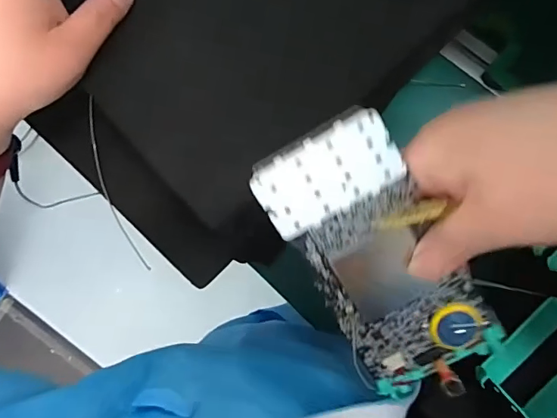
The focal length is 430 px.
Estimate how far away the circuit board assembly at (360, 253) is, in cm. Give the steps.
Edge pixels: (303, 138), (449, 369)
Physical size ≈ 12.9 cm
Size in the image = √((449 - 303)² + (369 - 138)²) = 273 px
Depth = focal length × physical size / size in the image = 430 × 12.9 / 273 = 20.3 cm
